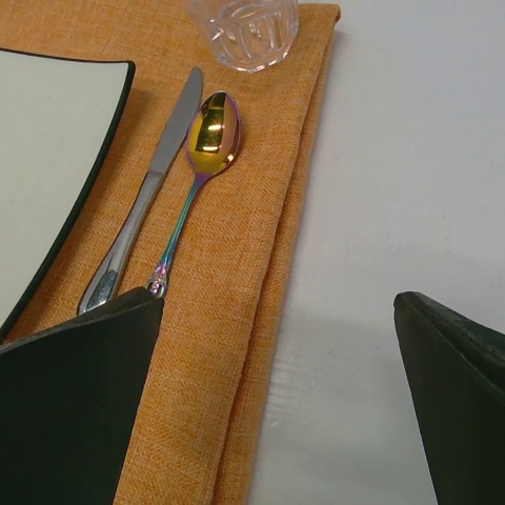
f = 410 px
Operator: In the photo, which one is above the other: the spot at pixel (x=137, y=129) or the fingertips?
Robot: the spot at pixel (x=137, y=129)
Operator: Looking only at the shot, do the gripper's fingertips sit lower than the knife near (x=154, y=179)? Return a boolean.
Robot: true
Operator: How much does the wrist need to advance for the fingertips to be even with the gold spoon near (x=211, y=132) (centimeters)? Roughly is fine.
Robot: 13 centimeters
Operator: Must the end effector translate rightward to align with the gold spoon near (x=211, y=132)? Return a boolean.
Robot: false
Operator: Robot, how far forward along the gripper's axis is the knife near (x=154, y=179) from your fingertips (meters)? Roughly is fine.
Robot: 0.11 meters
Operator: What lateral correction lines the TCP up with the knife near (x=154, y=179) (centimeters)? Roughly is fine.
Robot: 8 centimeters to the left
